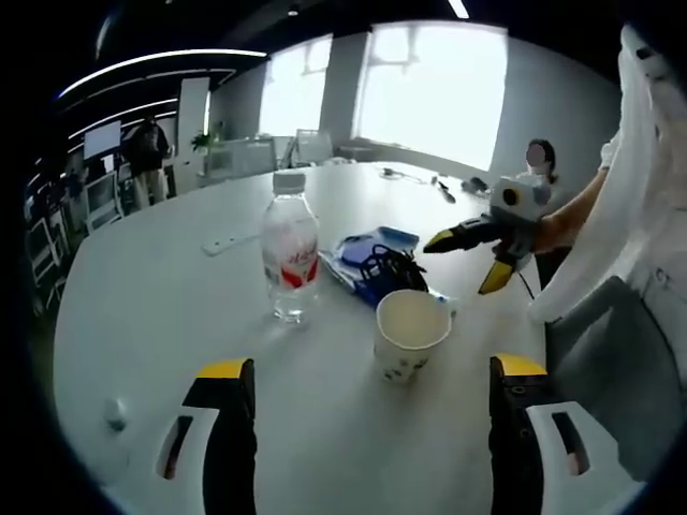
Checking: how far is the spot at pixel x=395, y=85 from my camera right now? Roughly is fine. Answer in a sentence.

The spot at pixel x=395, y=85 lies at roughly 208 cm from the camera.

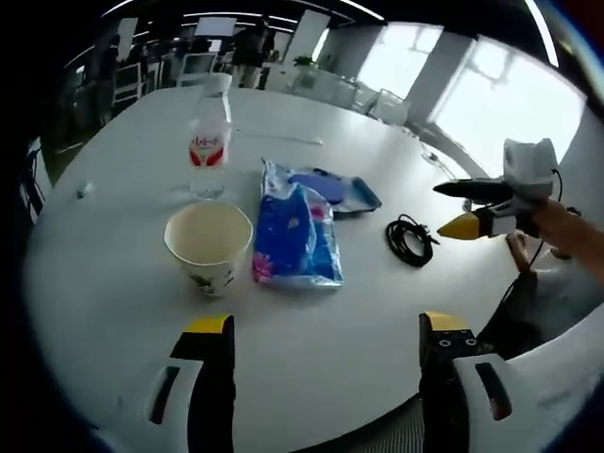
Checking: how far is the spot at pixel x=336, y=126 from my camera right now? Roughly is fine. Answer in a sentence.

The spot at pixel x=336, y=126 lies at roughly 67 cm from the camera.

